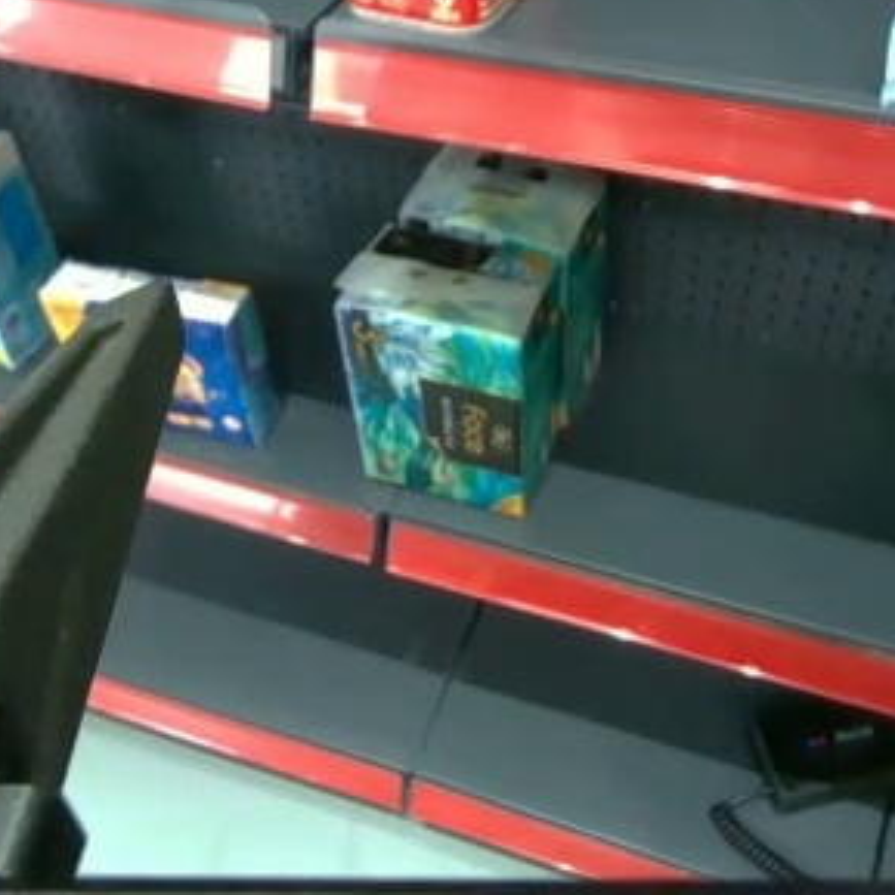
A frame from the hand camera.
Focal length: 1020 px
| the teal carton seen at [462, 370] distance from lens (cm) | 66.1 |
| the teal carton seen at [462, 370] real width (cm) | 15.0 |
